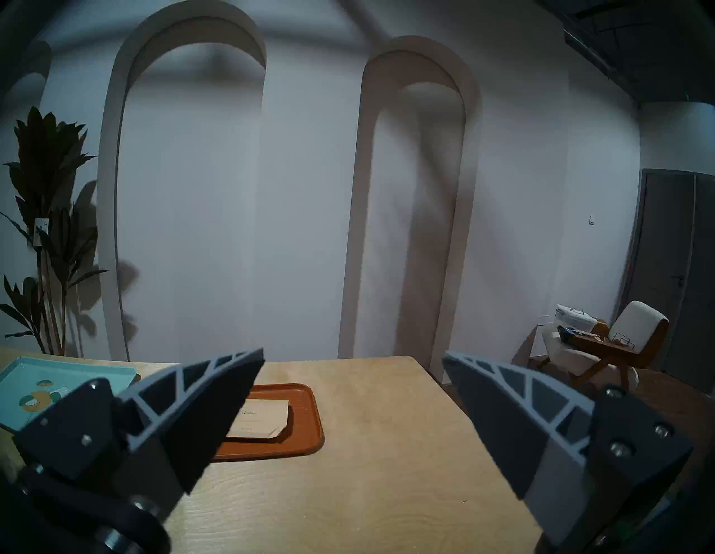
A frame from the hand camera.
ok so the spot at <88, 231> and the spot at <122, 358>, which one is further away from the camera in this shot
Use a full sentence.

Of the spot at <88, 231> and the spot at <122, 358>, the one farther from the camera is the spot at <122, 358>.

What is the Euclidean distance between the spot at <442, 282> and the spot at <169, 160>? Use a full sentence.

The Euclidean distance from the spot at <442, 282> to the spot at <169, 160> measures 1.90 m.

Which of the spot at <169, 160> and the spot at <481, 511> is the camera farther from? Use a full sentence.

Measured from the camera, the farther of the spot at <169, 160> and the spot at <481, 511> is the spot at <169, 160>.

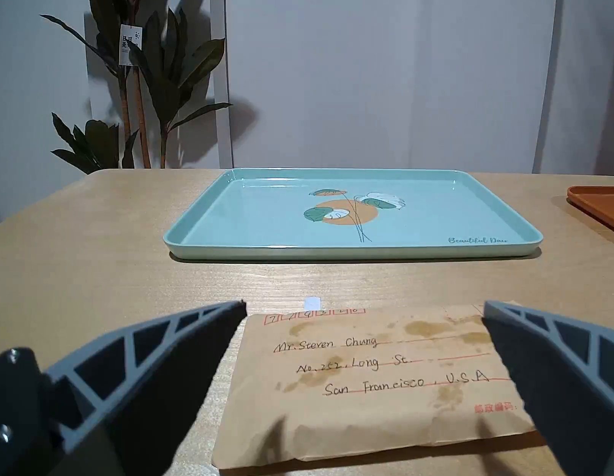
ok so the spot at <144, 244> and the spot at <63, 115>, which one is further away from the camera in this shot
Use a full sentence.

Of the spot at <144, 244> and the spot at <63, 115>, the one farther from the camera is the spot at <63, 115>.

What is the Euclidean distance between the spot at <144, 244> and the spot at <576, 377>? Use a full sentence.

The Euclidean distance from the spot at <144, 244> to the spot at <576, 377> measures 0.35 m.

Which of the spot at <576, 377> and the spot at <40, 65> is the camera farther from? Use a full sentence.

Measured from the camera, the farther of the spot at <576, 377> and the spot at <40, 65> is the spot at <40, 65>.

